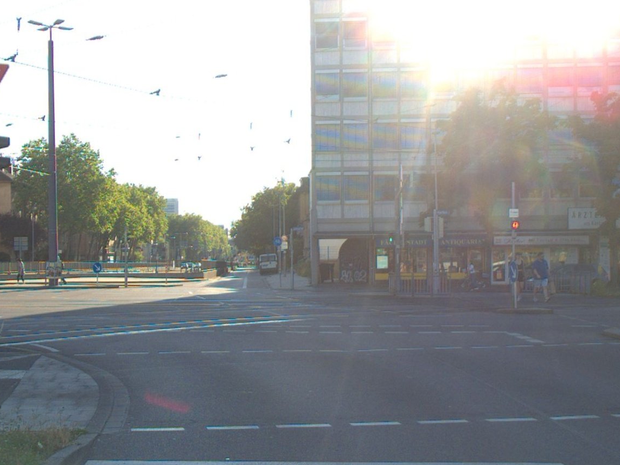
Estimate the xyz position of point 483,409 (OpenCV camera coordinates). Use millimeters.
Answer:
(1795, 1757, 9160)

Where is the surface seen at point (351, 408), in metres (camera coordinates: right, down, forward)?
(0.44, 1.78, 9.29)

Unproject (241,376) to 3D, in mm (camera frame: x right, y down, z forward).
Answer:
(-912, 1824, 11558)

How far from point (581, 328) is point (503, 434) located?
1206 centimetres

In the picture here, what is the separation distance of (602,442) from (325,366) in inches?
222

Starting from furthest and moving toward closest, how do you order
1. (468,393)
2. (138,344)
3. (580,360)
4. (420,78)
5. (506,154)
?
(420,78) → (506,154) → (138,344) → (580,360) → (468,393)

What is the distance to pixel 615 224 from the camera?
165 ft

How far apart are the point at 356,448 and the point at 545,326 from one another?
13.7 metres

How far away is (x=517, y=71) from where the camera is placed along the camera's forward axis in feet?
182

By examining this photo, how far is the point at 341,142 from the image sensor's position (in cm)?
5561

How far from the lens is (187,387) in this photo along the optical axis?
411 inches

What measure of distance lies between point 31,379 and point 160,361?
2.69 meters

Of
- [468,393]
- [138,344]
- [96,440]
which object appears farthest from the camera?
[138,344]

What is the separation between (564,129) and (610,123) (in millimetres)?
6917

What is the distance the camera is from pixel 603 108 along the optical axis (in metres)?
50.9

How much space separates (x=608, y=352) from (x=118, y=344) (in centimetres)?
844

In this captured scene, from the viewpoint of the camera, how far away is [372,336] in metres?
17.7

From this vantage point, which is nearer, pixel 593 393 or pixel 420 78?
pixel 593 393

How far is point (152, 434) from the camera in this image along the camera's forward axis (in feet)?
25.0

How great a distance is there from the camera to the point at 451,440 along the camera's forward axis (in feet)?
25.0

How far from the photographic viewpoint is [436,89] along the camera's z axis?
55506mm

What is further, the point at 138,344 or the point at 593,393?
the point at 138,344
